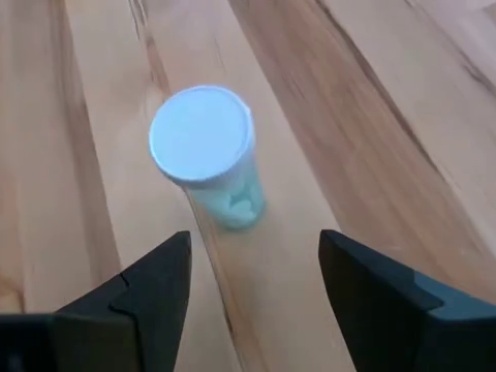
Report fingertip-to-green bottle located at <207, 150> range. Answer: Approximately 4.0 cm.
